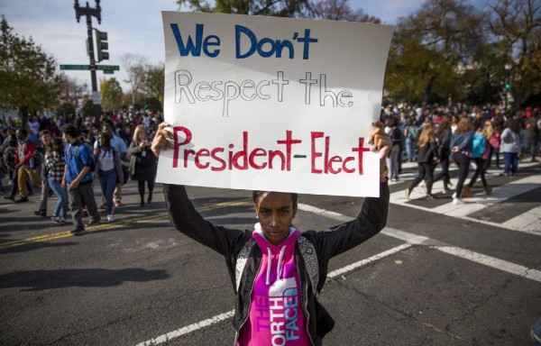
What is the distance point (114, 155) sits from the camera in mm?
7047

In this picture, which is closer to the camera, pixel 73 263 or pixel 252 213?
pixel 73 263

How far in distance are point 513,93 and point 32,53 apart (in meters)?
37.6

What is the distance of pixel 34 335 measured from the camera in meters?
3.34

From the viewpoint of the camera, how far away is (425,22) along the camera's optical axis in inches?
1283

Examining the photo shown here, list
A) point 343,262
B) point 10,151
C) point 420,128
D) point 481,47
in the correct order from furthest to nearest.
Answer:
point 481,47 > point 420,128 > point 10,151 > point 343,262

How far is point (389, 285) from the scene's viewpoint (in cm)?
415

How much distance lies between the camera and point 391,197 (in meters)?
8.47

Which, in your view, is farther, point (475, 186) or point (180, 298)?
point (475, 186)

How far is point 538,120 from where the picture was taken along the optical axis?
14.2 m

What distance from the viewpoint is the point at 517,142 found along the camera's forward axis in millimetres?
10164

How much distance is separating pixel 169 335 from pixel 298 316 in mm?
2018

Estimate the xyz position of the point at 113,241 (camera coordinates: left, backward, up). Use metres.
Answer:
(2.74, -5.87, -1.18)

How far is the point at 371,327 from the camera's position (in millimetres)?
3342

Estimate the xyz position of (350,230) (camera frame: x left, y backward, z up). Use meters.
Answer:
(-0.46, -1.96, -0.33)

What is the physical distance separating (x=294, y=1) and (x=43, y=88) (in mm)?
16387

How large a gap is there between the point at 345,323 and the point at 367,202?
81.3 inches

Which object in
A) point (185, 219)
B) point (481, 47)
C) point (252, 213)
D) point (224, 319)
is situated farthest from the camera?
point (481, 47)

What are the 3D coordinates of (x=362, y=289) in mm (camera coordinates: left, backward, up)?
(-1102, -4059, -1406)

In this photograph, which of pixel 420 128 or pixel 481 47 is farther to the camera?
pixel 481 47

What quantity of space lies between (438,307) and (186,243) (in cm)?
379

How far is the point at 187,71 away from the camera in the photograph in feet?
6.15

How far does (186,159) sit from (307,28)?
37.7 inches
